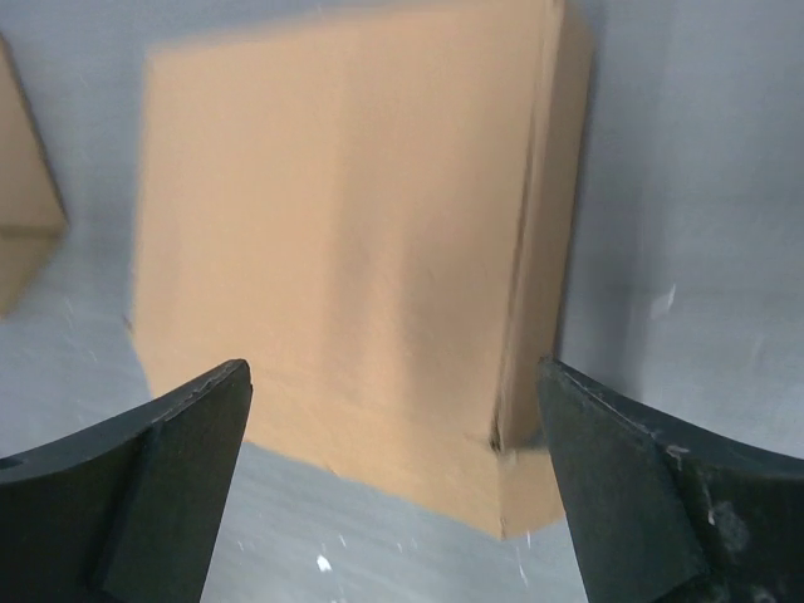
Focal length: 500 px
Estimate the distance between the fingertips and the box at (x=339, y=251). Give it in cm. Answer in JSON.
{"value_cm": 10.7}
